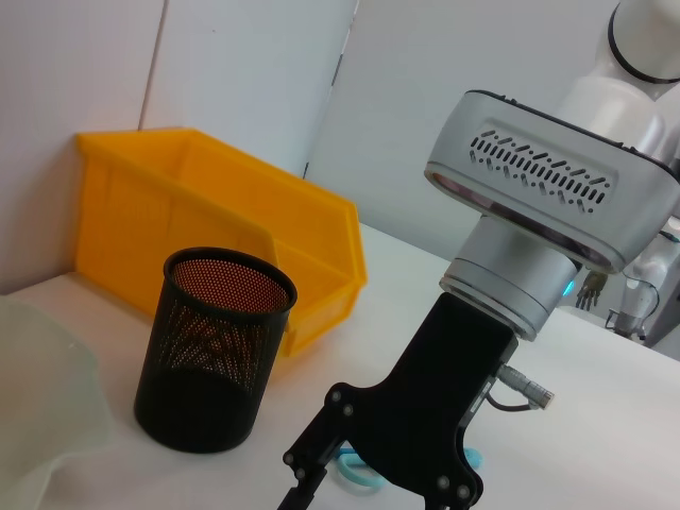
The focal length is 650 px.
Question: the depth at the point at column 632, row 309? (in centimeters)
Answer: 168.9 centimeters.

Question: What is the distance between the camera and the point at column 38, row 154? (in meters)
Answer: 0.470 meters.

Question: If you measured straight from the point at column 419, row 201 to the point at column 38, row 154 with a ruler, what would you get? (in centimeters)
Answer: 53.6 centimeters.

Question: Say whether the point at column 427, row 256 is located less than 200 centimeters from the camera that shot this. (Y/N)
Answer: Y.

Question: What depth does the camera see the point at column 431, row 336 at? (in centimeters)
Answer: 27.4 centimeters.

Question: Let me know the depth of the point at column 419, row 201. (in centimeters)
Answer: 89.2 centimeters.

